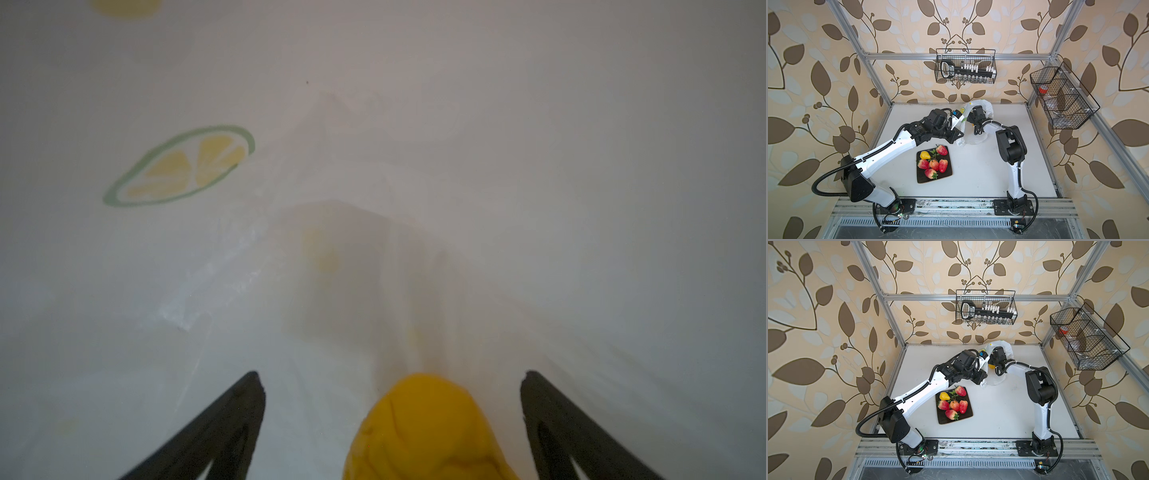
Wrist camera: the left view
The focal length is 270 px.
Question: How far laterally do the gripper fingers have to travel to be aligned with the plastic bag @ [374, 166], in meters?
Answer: left: 0.011 m

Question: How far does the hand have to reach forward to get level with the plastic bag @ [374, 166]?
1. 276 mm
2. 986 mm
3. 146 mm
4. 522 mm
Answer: 3. 146 mm

